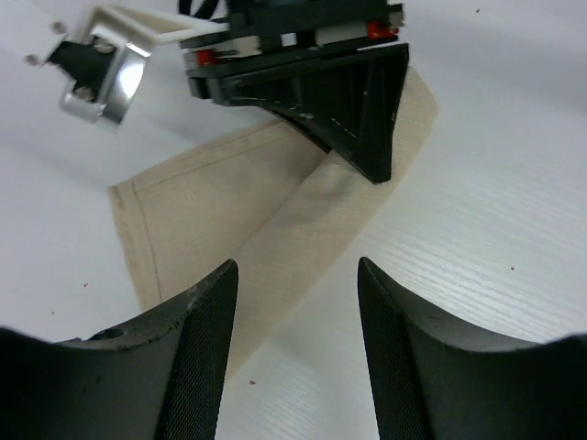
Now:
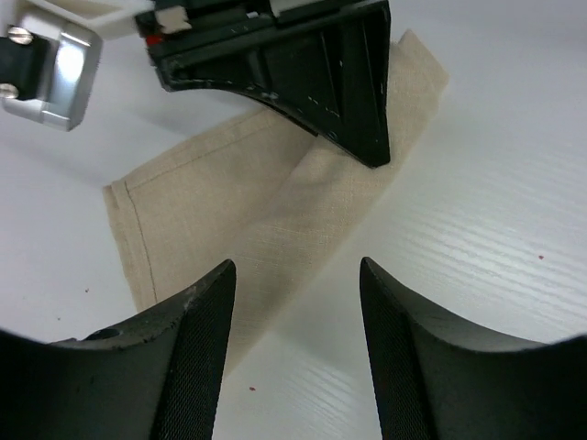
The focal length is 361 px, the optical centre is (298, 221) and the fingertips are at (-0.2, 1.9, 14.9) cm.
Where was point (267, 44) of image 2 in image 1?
[309, 72]
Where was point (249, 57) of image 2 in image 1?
[293, 81]
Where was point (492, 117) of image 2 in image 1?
[475, 147]
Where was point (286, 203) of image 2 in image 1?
[299, 211]
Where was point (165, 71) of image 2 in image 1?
[226, 89]
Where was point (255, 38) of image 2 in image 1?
[302, 66]
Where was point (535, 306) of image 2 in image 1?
[507, 310]
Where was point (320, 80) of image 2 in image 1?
[343, 105]
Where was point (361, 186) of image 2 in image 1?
[367, 199]
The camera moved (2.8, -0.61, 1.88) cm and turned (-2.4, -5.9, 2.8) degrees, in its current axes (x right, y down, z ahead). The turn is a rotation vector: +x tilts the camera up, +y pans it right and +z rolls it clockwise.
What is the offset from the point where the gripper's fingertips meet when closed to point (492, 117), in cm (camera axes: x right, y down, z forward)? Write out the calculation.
Match in image 1: (475, 147)
Lens distortion: small
Without the rotation = (475, 147) rotated by (2.4, 5.9, -2.8) degrees = (521, 116)
Disparity in x = 521 - 492 = 29 px
Pixels from centre = 521 - 298 = 223 px
Depth = (focal length * move right - pixels from centre * move ahead) / disparity = (361 * 2.8 - 223 * 1.88) / 29 = (1010.8 - 419.24) / 29 = 591.56 / 29 = 20.4 cm
Right of the camera: about 11.1 cm
Down from the camera: about -6.0 cm
From the fingertips = (right, down, depth) - fingertips = (11.1, -6.0, 20.4) - (-0.2, 1.9, 14.9) = (11.3, -7.9, 5.5) cm
Between the fingers? no
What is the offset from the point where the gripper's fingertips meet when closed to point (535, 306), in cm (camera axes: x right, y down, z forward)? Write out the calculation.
Match in image 1: (507, 310)
Lens distortion: small
Without the rotation = (507, 310) rotated by (2.4, 5.9, -2.8) degrees = (562, 288)
Disparity in x = 562 - 535 = 27 px
Pixels from centre = 562 - 298 = 264 px
Depth = (focal length * move right - pixels from centre * move ahead) / disparity = (361 * 2.8 - 264 * 1.88) / 27 = (1010.8 - 496.32) / 27 = 514.48 / 27 = 19.1 cm
Right of the camera = (x - centre x) * depth / focal length = (535 - 298) * 19.1 / 361 = 12.5 cm
Down from the camera = (y - centre y) * depth / focal length = (306 - 221) * 19.1 / 361 = 4.5 cm
From the fingertips = (right, down, depth) - fingertips = (12.5, 4.5, 19.1) - (-0.2, 1.9, 14.9) = (12.7, 2.6, 4.2) cm
Between the fingers? no
